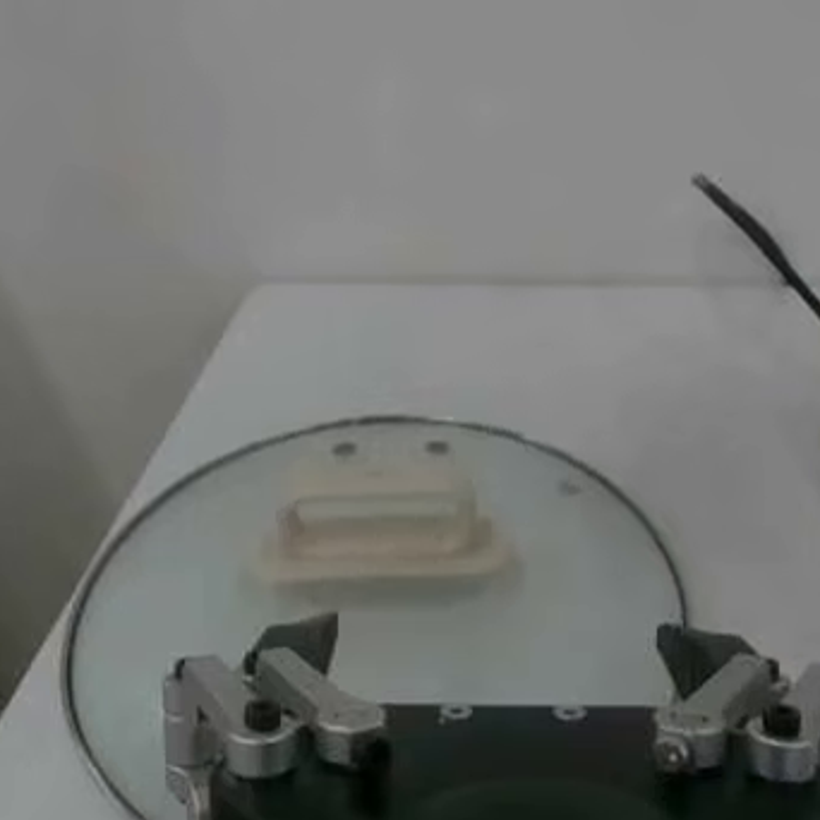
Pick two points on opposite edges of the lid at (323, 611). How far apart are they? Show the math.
True size ≈ 28.4 cm
Edge pixels: (66, 688), (643, 517)
Apparent size = √((643 − 66)² + (688 − 517)²) = 602 px
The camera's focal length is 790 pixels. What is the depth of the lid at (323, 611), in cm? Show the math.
Distance = focal length × true size ÷ apparent size = 790 × 28.4 ÷ 602 = 37.3 cm
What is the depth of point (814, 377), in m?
0.542
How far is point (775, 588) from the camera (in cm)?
38.5
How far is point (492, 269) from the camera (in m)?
0.653
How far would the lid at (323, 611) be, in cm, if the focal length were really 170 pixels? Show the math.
Distance = focal length × true size ÷ apparent size = 170 × 28.4 ÷ 602 = 8.0 cm
